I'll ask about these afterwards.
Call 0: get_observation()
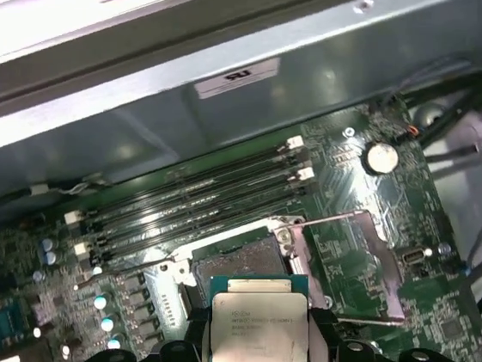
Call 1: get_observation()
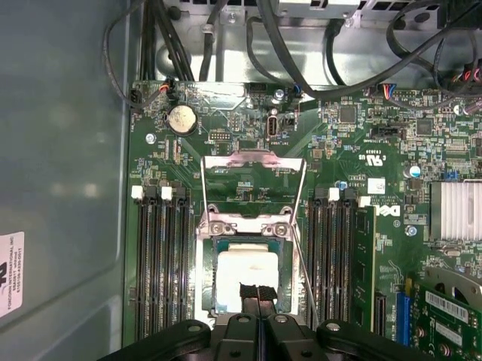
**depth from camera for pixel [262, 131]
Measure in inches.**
~8.8 inches

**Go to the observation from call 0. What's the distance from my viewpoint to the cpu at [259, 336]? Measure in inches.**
~5.9 inches

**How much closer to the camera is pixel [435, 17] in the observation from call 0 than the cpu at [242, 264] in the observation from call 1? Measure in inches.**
4.4 inches

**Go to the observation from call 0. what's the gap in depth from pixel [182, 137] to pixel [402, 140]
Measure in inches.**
~2.2 inches

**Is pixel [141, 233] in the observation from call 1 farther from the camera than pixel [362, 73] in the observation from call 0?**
Yes

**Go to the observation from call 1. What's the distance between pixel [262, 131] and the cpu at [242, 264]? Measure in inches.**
~3.9 inches

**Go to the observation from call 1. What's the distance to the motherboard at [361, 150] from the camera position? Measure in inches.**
~8.8 inches

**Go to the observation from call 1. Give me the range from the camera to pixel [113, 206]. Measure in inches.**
~8.0 inches

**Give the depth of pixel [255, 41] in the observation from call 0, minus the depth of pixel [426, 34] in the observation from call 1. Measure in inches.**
-6.2 inches

